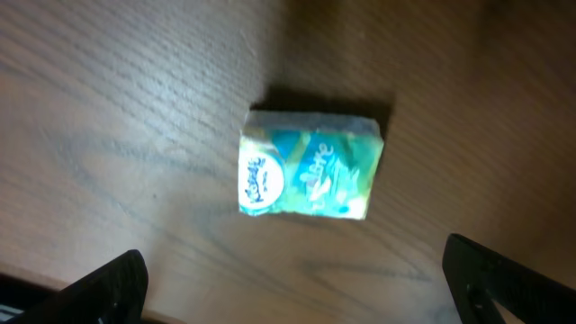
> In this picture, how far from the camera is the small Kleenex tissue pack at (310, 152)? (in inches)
Approximately 5.6 in
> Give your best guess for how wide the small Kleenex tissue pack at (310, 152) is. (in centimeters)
Approximately 6.8 cm
